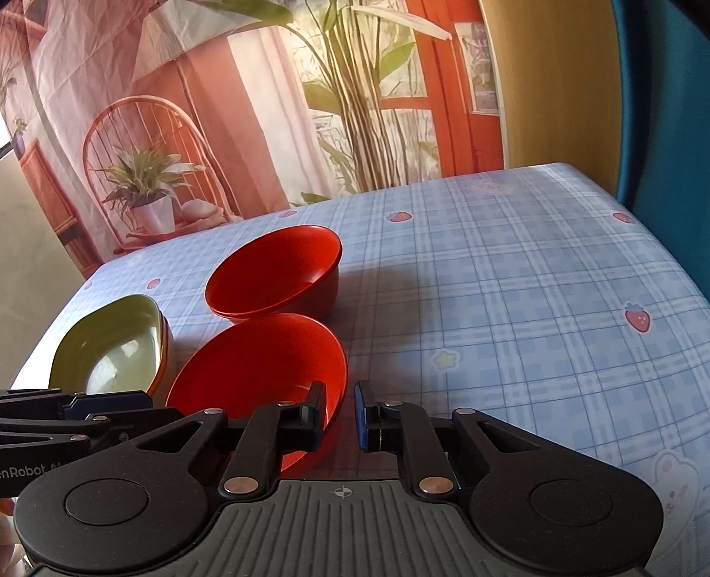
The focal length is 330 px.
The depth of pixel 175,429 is 7.4 centimetres.
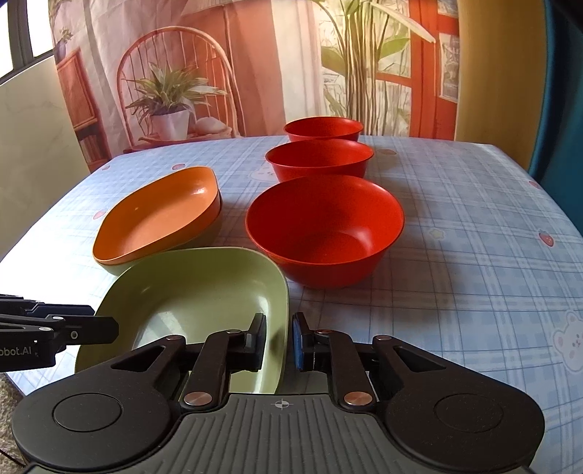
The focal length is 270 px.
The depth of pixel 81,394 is 4.7 centimetres.
